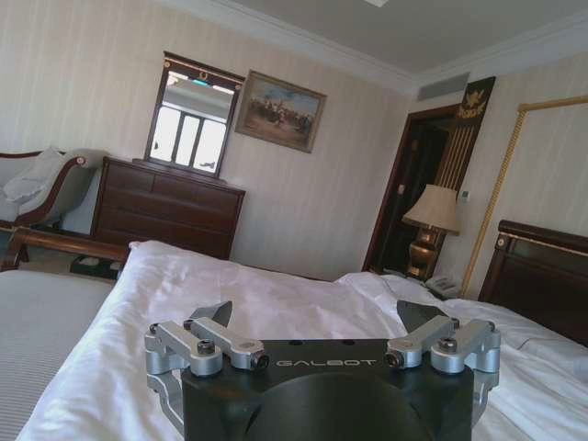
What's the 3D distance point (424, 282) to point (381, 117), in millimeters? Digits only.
1995
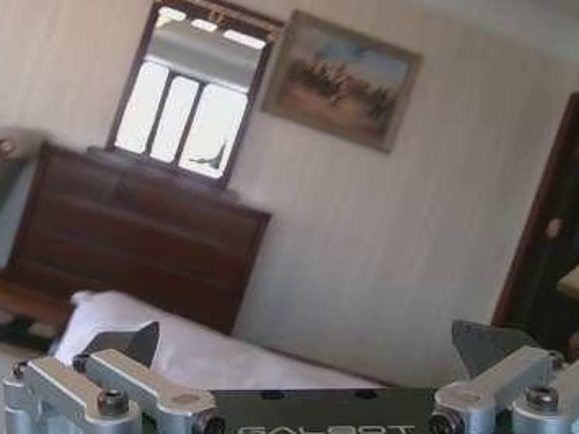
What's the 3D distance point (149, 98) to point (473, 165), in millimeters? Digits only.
1952
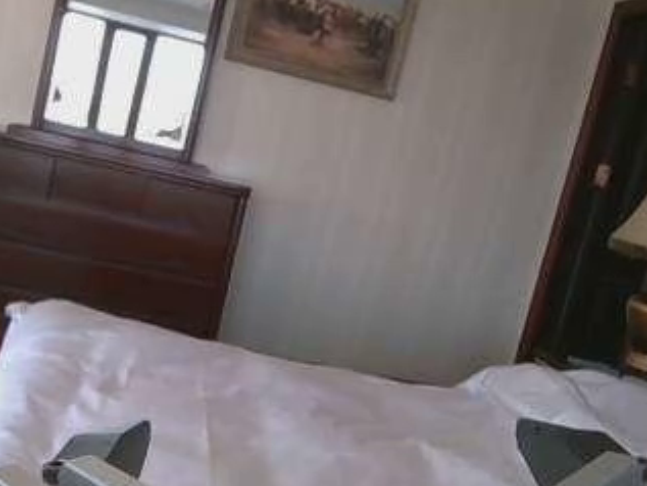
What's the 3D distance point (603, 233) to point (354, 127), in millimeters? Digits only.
1310
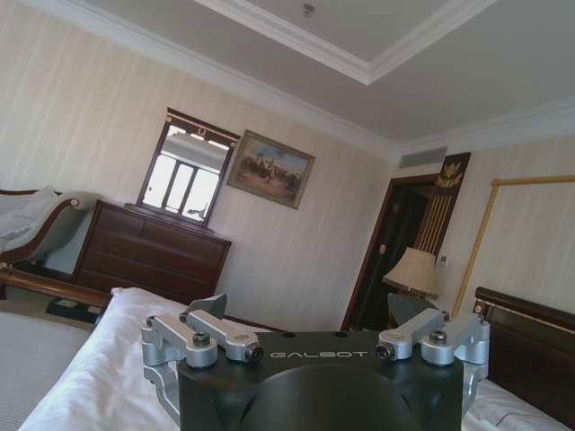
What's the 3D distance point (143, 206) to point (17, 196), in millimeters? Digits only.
1025
